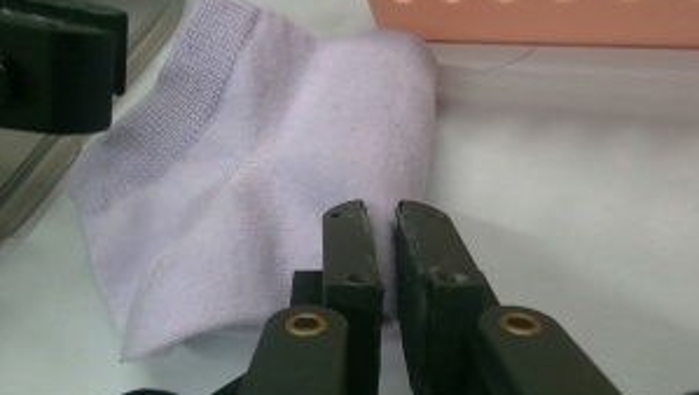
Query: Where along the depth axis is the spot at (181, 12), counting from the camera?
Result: It's about 0.224 meters away.
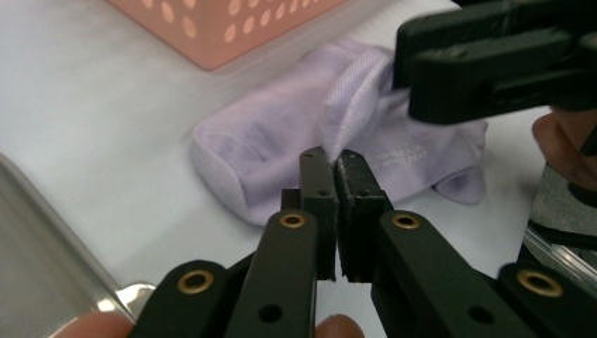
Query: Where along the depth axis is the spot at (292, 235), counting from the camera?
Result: It's about 0.067 meters away.
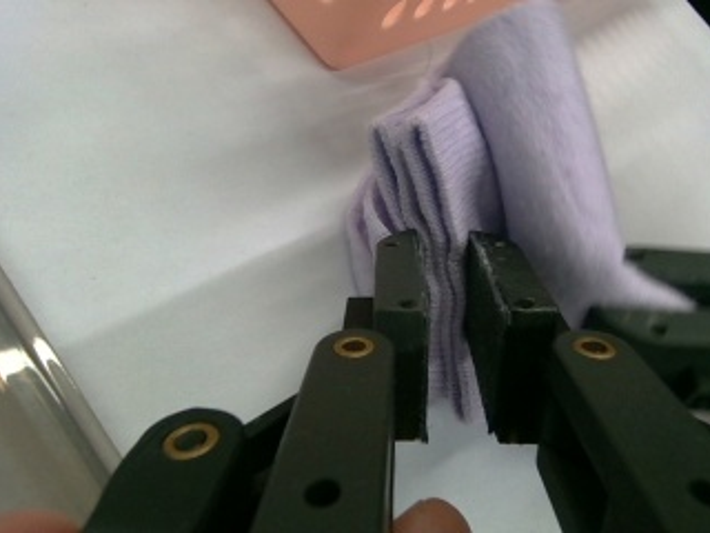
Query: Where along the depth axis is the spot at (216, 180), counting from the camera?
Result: It's about 0.118 meters away.
